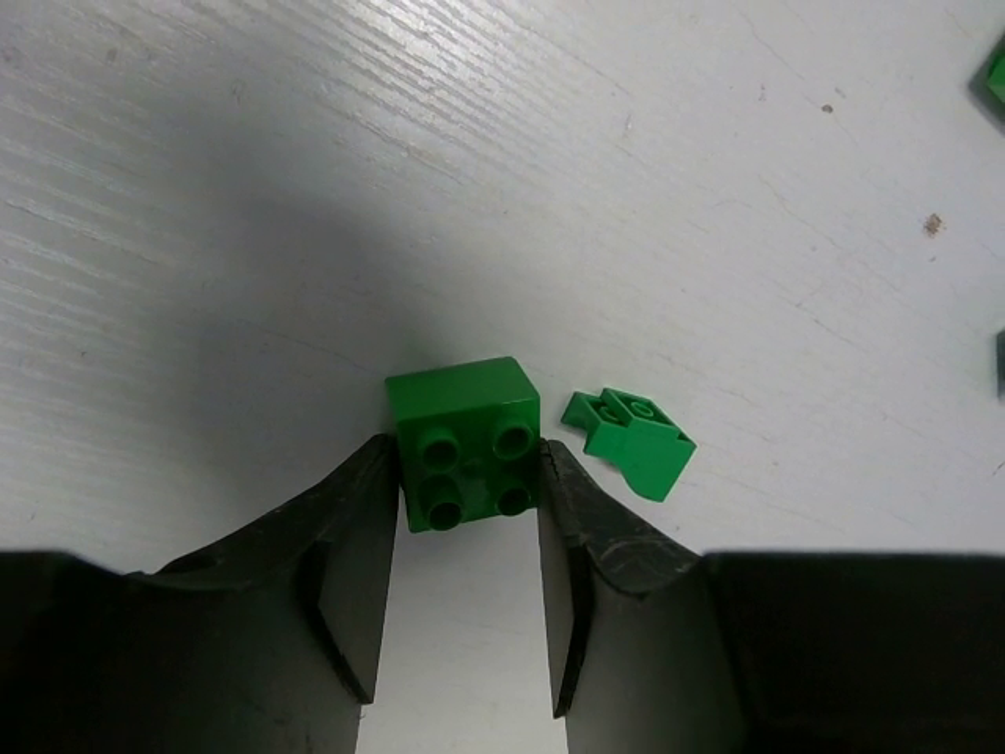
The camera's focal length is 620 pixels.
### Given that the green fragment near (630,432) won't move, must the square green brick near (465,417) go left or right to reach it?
Right

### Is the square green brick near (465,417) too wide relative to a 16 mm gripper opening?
Yep

